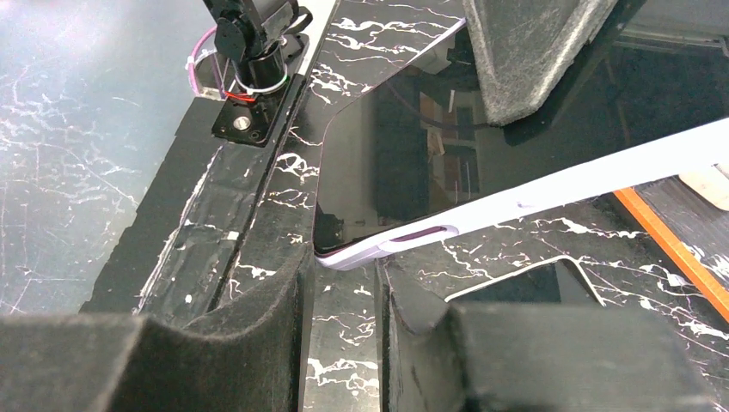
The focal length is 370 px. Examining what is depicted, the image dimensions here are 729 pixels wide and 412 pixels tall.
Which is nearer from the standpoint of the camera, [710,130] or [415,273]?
[710,130]

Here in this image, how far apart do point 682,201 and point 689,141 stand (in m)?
0.459

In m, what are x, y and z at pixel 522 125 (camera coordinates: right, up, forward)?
(0.039, 0.021, 0.091)

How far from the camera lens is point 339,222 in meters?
0.130

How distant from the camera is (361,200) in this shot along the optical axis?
125mm

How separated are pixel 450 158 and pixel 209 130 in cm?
41.6

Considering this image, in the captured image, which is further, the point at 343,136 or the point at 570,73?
the point at 343,136

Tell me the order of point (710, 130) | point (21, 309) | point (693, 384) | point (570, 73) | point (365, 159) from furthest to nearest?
point (21, 309), point (365, 159), point (570, 73), point (710, 130), point (693, 384)

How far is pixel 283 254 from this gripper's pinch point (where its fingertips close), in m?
0.248

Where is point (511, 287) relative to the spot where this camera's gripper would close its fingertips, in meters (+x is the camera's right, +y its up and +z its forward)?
(0.152, -0.059, 0.216)

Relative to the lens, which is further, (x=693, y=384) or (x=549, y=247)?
(x=549, y=247)

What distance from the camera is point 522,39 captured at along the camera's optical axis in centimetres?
9.3

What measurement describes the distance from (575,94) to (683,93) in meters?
0.020

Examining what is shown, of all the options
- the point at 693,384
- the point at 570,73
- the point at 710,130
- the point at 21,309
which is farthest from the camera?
the point at 21,309

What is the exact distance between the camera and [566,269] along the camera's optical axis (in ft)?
1.250

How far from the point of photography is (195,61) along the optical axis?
1.648 feet

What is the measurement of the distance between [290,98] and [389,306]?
433 millimetres

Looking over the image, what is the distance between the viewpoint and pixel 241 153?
43.9cm

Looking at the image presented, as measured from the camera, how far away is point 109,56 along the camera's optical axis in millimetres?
510

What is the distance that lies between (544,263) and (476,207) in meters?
0.324

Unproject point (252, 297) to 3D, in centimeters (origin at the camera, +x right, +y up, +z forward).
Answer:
(-2.8, -2.2, 9.2)

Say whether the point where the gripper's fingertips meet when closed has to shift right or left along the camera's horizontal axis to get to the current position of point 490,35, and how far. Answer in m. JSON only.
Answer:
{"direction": "right", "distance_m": 0.042}

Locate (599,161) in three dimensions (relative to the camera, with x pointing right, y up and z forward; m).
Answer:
(0.048, 0.010, 0.075)

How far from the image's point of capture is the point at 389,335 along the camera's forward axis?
9.2 centimetres

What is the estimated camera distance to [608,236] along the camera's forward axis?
1.321 ft

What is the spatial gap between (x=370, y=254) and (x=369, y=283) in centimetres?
25.8

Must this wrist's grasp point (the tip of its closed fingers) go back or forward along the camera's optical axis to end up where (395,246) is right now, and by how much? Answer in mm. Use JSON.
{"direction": "back", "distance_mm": 35}
